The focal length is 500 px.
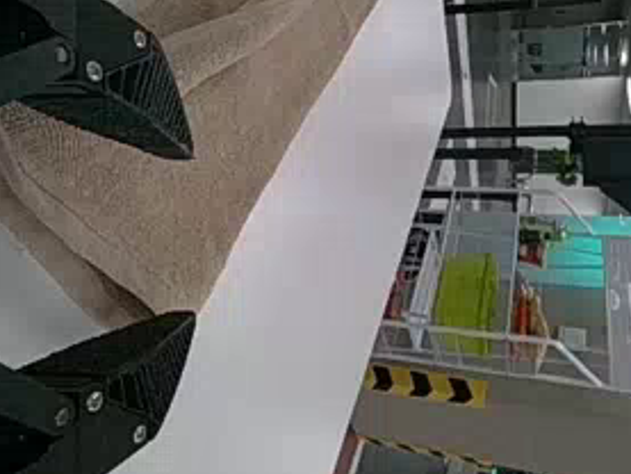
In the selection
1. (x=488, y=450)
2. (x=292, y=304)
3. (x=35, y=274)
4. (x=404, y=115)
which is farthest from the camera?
(x=488, y=450)

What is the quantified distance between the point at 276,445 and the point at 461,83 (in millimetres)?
5793

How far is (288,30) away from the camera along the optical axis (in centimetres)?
42.8

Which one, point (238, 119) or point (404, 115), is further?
point (404, 115)

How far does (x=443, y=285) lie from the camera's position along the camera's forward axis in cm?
181.5

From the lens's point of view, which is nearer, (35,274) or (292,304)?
(35,274)

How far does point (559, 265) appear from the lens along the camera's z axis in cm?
243.4

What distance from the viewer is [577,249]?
7.801 feet

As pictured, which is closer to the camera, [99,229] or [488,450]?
[99,229]

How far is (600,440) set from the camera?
210.6 centimetres

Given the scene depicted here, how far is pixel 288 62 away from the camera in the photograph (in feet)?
1.40

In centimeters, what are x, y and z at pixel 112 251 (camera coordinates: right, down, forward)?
(-10.5, 0.8, 27.2)

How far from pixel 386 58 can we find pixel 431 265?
70.12 inches

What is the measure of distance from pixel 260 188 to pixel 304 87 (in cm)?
11.8

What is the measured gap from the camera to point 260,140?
39.0cm

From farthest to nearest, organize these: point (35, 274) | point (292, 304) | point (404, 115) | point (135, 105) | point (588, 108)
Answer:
point (588, 108)
point (404, 115)
point (292, 304)
point (35, 274)
point (135, 105)

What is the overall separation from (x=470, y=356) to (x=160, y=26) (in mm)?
1740

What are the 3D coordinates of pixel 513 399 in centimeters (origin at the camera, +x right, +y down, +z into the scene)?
(88.8, 73.1, 213.0)

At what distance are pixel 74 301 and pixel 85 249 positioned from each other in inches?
1.34

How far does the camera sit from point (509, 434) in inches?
92.21

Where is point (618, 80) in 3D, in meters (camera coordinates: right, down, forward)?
(5.548, -2.871, 8.429)

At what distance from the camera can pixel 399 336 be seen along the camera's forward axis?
229.7 centimetres

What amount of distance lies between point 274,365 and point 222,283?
11.5cm
